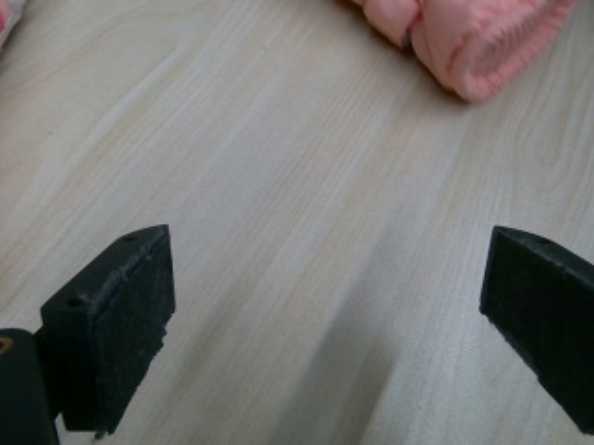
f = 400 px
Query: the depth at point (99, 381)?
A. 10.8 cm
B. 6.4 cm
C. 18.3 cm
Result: B.
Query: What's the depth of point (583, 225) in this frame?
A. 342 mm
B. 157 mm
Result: B.
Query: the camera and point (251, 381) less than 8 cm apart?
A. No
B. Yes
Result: A.
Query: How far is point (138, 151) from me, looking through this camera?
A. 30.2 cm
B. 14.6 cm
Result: B.
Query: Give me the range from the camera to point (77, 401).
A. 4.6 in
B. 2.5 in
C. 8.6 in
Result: B.
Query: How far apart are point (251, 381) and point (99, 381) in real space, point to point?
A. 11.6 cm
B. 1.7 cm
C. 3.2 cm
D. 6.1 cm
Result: D.
